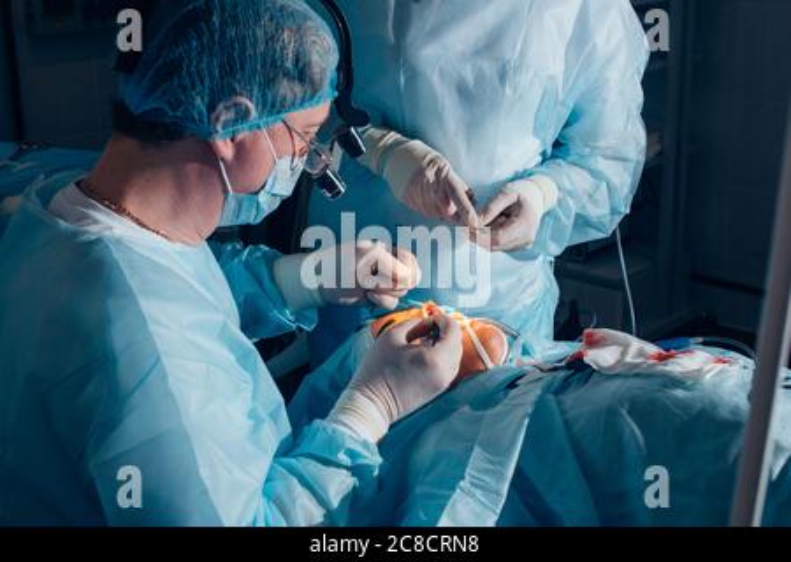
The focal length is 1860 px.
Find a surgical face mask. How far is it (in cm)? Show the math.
Pixel: (264, 197)
Edges: (220, 225), (303, 158)
Size in the image = √((303 - 220)² + (225 - 158)²) = 107 px
Real size ≈ 10.5 cm
Distance = focal length · real size / size in the image = 1860 · 10.5 / 107 = 182.5 cm
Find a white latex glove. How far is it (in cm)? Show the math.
Pixel: (347, 276)
Edges: (275, 281), (419, 271)
Size in the image = √((419 - 275)² + (281 - 271)²) = 144 px
Real size ≈ 16.0 cm
Distance = focal length · real size / size in the image = 1860 · 16.0 / 144 = 206.7 cm
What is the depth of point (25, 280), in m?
1.68
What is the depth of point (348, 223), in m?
2.21
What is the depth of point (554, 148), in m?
2.31
